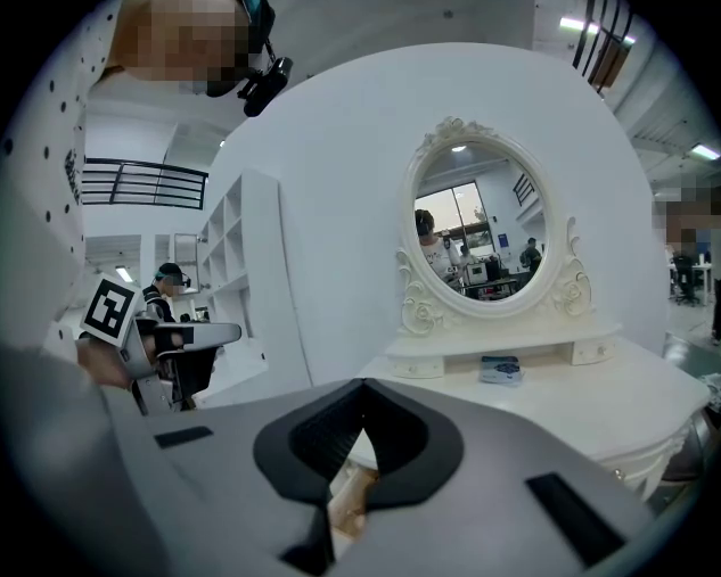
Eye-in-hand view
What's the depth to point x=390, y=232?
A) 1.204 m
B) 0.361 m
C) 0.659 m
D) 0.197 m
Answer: C
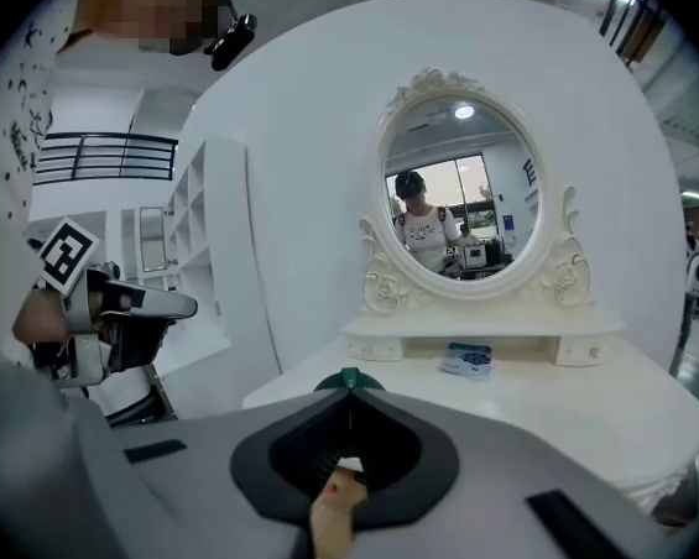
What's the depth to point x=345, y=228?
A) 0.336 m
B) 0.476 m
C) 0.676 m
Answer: C
